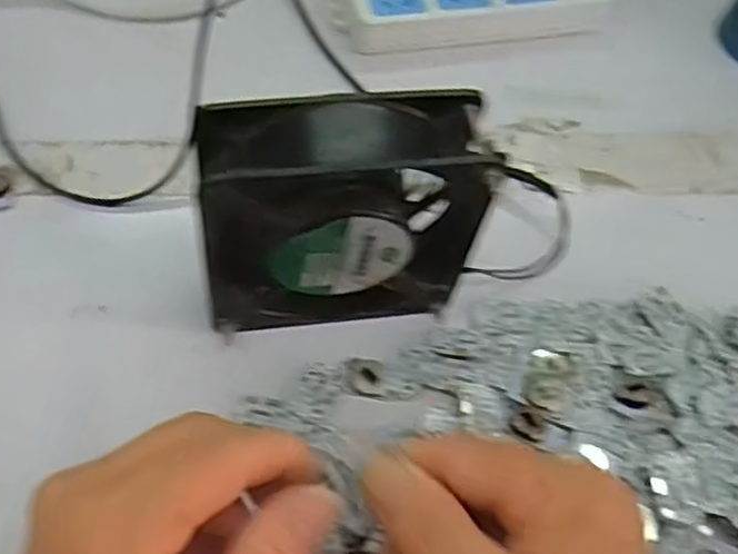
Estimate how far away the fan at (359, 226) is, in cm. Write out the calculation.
Endpoints: (197, 202), (491, 202)
Real size ~ 13.1 cm
Size in the image = 491 - 197 = 294 px
Focal length ~ 760 px
Distance = focal length * real size / size in the image = 760 * 13.1 / 294 = 33.9 cm
